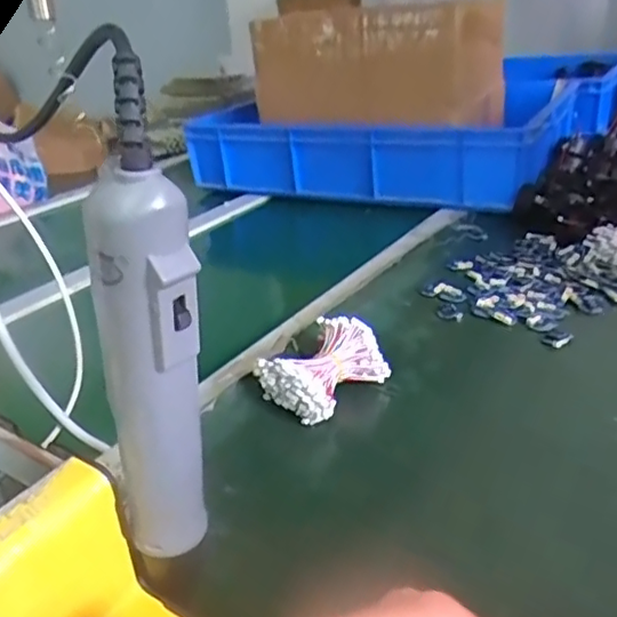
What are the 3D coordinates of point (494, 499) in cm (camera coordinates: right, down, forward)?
(13.1, 13.5, 46.3)

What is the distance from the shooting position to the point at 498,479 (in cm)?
47.3

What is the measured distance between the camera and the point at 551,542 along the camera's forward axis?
1.446 ft

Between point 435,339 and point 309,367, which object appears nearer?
point 309,367

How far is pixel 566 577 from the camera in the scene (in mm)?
428

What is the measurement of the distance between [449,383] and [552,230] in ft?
1.193

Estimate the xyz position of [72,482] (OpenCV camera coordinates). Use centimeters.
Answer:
(-9.3, 6.9, 25.8)

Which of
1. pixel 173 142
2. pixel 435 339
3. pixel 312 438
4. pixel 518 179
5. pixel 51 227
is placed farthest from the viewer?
pixel 173 142

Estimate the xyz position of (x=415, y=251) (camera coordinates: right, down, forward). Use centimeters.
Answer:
(13.3, -7.0, 81.6)

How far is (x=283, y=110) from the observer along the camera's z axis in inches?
47.25

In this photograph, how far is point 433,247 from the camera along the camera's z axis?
832 mm

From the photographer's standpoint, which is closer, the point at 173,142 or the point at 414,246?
the point at 414,246

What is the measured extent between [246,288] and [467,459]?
825 millimetres

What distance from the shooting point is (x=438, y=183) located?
3.120 ft

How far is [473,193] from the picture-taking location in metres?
0.937

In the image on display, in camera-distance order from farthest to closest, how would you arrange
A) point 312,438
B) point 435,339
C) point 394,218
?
point 394,218
point 435,339
point 312,438

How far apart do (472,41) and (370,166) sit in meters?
0.230

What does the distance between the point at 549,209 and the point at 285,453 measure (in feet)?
1.806

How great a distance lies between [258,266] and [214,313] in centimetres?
14.4

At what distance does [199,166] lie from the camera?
1163mm

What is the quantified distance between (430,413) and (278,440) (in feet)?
0.411

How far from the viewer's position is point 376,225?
3.504 feet

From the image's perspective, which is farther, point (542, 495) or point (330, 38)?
point (330, 38)
